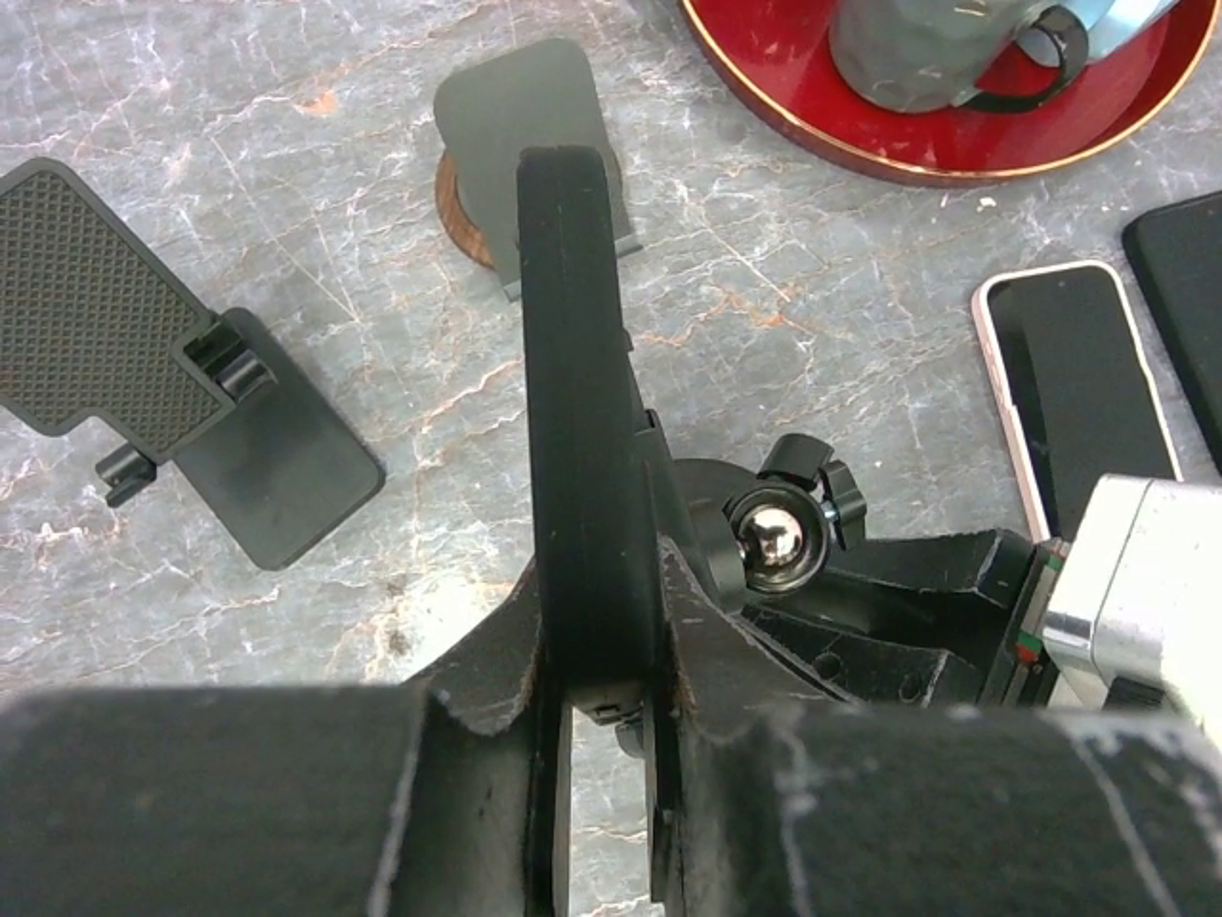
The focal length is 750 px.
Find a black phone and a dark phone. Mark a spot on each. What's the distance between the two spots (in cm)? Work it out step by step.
Black phone: pixel (1075, 392), depth ≈ 36.2 cm
Dark phone: pixel (1173, 243), depth ≈ 37.8 cm
Difference in the image plane ≈ 9.8 cm
Depth difference = 37.8 − 36.2 = 1.6 cm
Total distance = √(difference in the image plane² + depth difference²) = √(9.8² + 1.6²) = 9.9 cm
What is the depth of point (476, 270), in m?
0.37
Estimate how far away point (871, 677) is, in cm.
20.6
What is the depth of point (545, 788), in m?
0.08
